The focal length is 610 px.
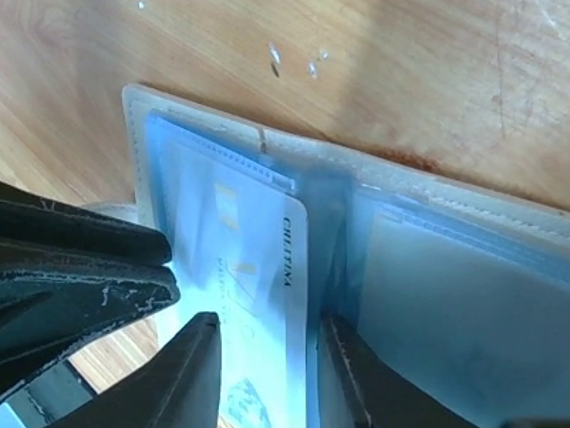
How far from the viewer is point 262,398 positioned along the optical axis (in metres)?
0.17

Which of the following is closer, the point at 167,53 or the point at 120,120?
the point at 167,53

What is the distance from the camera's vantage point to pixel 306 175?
0.435 feet

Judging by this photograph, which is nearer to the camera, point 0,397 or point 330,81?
point 330,81

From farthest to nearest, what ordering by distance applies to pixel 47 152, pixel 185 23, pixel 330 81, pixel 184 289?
pixel 47 152
pixel 184 289
pixel 185 23
pixel 330 81

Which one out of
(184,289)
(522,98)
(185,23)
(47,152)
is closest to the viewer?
(522,98)

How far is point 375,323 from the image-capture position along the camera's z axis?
0.14 meters

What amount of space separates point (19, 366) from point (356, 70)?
0.392 feet

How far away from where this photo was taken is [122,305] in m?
0.16

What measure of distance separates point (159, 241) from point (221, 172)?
0.121 feet

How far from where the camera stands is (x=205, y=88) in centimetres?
15.6

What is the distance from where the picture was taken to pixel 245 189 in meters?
0.14

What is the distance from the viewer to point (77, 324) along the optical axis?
16.3 centimetres

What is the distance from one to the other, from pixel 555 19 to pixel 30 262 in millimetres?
120

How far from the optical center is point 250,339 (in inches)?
6.40

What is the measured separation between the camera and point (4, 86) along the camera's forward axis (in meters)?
0.24

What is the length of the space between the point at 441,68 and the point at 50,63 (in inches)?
5.79

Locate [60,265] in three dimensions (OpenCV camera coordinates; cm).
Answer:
(-5.5, 1.3, 14.8)

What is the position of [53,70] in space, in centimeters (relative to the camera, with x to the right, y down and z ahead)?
(-7.9, -4.9, 20.7)

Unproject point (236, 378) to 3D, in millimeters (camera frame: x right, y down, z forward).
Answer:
(-14, 48, 175)

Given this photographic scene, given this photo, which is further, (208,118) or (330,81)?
(208,118)

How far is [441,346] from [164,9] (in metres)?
0.10

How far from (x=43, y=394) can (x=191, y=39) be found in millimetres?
270
